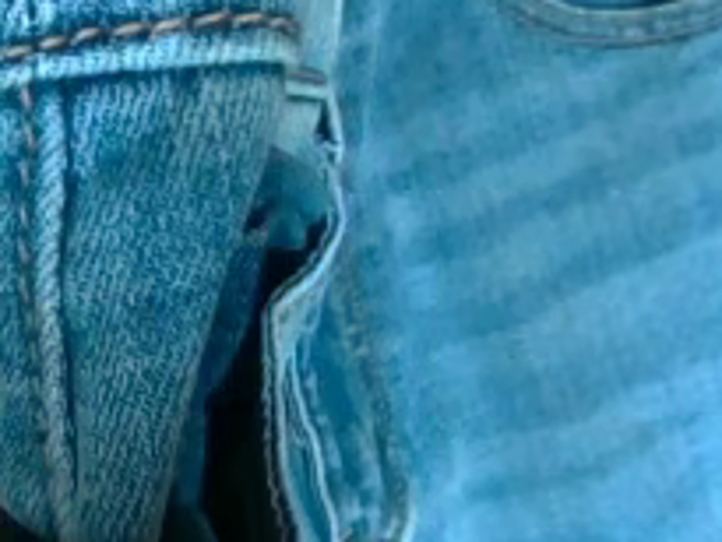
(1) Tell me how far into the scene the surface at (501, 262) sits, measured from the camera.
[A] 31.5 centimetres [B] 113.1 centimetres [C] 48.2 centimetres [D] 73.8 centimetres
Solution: [A] 31.5 centimetres
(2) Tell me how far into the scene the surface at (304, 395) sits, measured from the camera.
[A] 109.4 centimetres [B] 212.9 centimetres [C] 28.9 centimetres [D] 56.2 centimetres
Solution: [C] 28.9 centimetres
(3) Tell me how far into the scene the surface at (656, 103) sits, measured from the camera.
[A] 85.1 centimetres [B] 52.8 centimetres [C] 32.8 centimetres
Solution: [C] 32.8 centimetres
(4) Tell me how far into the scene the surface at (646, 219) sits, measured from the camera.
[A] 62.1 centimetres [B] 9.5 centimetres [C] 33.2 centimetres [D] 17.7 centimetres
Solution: [C] 33.2 centimetres
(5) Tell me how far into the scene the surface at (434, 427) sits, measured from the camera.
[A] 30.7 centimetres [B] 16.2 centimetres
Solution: [A] 30.7 centimetres
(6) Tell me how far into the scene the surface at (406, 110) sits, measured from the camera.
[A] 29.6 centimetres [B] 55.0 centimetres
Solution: [A] 29.6 centimetres
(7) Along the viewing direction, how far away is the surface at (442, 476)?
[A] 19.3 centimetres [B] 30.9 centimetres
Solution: [B] 30.9 centimetres
